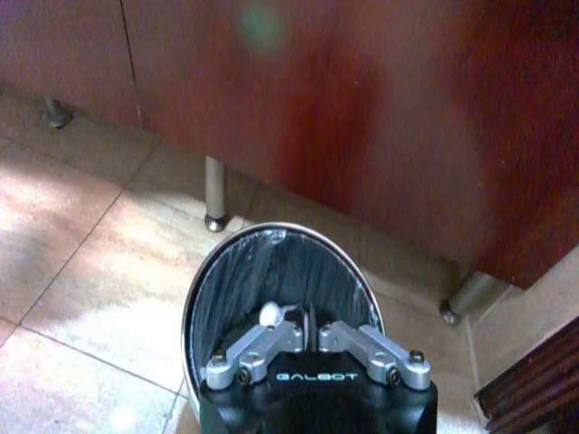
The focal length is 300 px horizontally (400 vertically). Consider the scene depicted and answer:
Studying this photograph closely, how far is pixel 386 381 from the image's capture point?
0.390 feet

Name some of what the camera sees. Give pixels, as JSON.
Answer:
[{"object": "trash bin", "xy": [226, 279]}]
